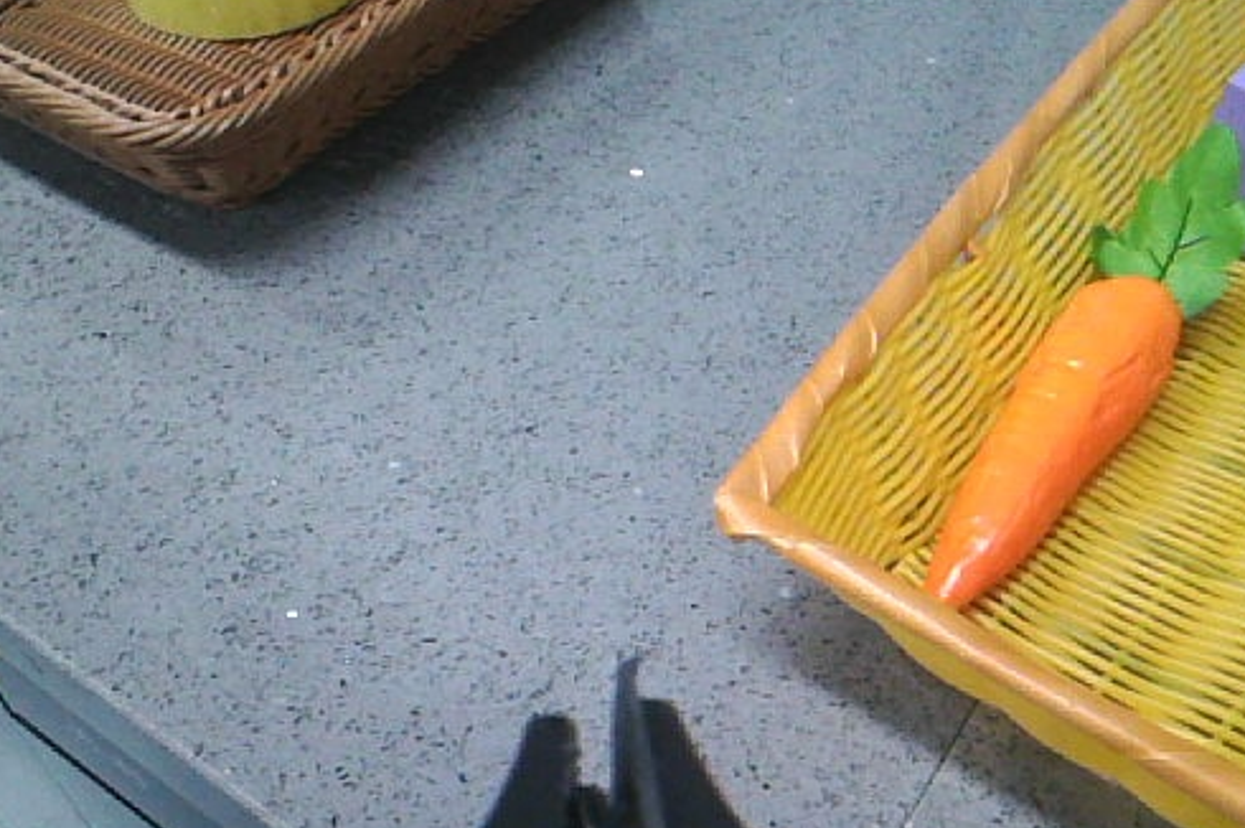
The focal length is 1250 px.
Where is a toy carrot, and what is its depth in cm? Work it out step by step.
Pixel: (1093, 374)
Edge pixels: (1042, 337), (1152, 406)
Size in pixels = √((1152 - 1042)² + (406 - 337)²) = 130 px
Real size ≈ 3.8 cm
Distance from the camera = focal length × real size / size in pixels = 1250 × 3.8 / 130 = 36.5 cm
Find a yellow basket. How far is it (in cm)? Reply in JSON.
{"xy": [1195, 641], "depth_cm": 35.3}
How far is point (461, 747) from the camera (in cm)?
34.2
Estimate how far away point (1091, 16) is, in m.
0.59
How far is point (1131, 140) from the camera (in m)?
0.45
